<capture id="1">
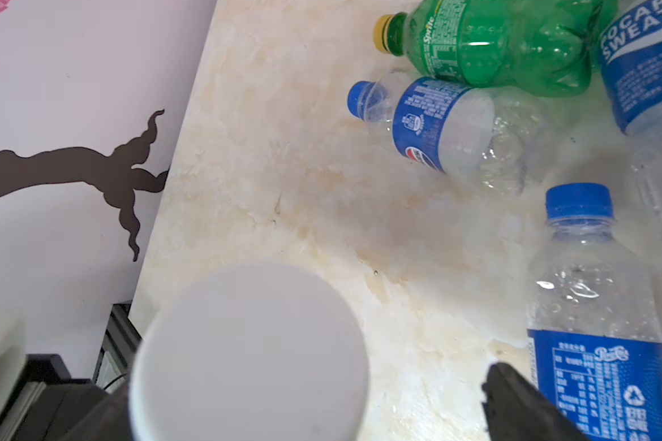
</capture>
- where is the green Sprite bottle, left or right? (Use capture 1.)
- Right
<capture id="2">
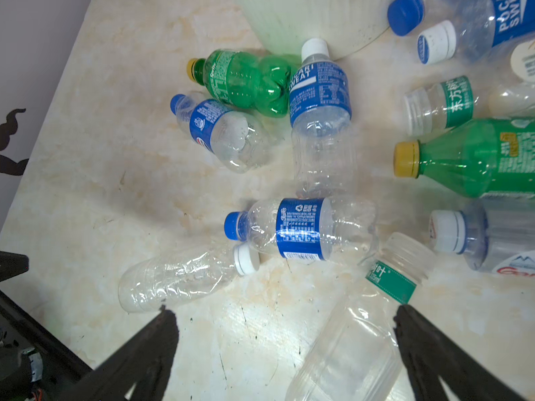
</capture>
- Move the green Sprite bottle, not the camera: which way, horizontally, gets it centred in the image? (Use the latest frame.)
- Left
